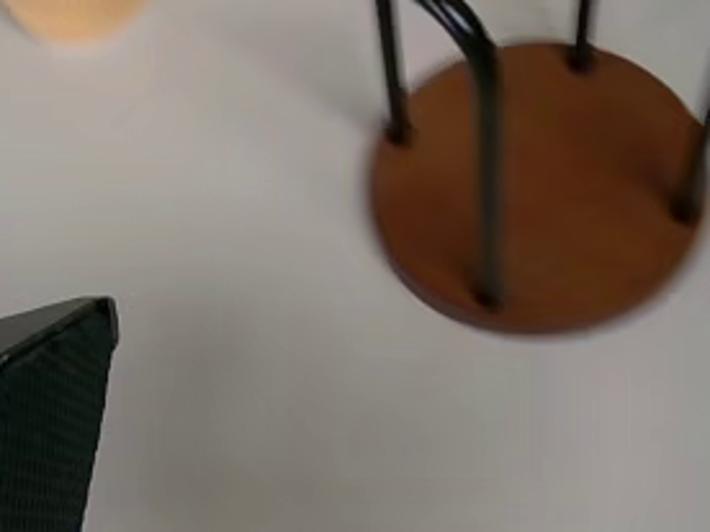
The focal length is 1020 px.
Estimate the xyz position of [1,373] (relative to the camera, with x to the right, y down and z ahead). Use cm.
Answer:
(-2.7, 0.8, 7.6)

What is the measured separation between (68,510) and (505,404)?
213mm

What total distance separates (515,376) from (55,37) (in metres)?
0.208

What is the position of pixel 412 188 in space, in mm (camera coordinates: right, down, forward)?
(18, -24, 316)

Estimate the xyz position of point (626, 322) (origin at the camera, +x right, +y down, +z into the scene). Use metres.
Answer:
(0.079, 0.016, 0.297)

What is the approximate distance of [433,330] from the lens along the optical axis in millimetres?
303

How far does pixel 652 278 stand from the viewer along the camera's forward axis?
29.2cm

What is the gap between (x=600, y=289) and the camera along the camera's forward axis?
293 millimetres

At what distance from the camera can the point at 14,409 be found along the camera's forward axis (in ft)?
0.250

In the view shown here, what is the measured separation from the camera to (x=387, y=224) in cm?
31.1

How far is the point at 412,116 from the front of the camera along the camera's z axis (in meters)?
0.328

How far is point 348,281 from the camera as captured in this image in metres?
0.313

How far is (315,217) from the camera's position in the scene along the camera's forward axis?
1.068 feet

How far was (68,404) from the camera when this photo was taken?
0.292 ft
